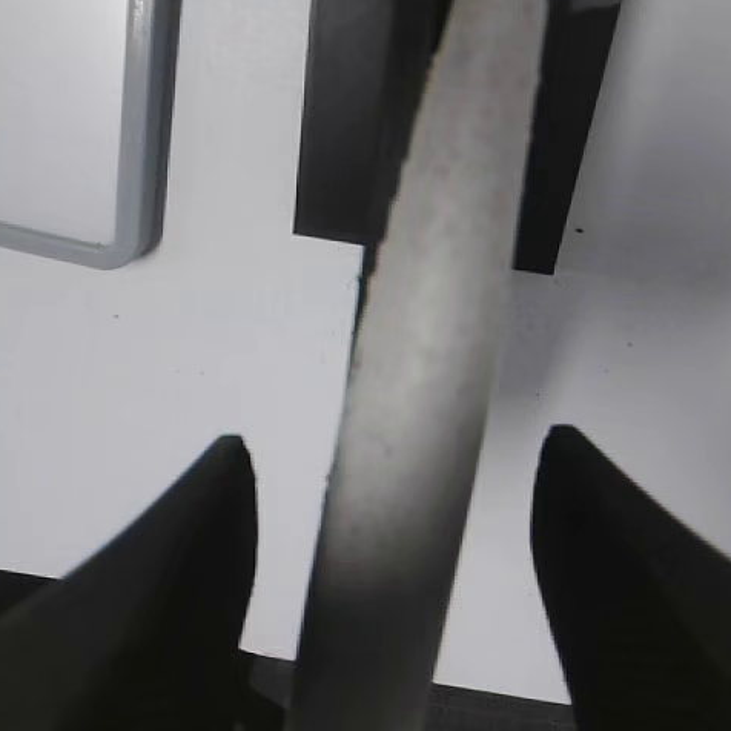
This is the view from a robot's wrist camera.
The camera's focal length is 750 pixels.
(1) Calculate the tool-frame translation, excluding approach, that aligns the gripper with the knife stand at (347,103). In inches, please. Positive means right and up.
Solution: -0.4, 1.8
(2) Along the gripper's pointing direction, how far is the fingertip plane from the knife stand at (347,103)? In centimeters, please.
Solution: 11.3
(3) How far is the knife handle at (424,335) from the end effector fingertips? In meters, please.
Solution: 0.047
